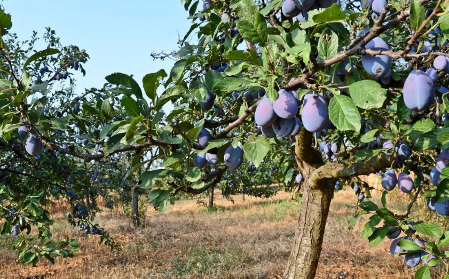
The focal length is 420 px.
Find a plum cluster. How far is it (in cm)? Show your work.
Pixel: (288, 113)
Edge pixels: (254, 118), (327, 110)
Apparent size = sqrt((327 - 254)**2 + (118 - 110)**2) = 73 px
Real size ~ 10.1 cm
Distance from the camera = focal length * real size / apparent size = 420 * 10.1 / 73 = 58.1 cm
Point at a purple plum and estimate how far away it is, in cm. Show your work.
Pixel: (418, 90)
Edge pixels: (418, 70), (418, 110)
Apparent size = 110 - 70 = 40 px
Real size ~ 5.3 cm
Distance from the camera = focal length * real size / apparent size = 420 * 5.3 / 40 = 55.6 cm
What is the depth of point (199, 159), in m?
0.755
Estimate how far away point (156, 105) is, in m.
0.665
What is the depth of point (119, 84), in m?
0.681
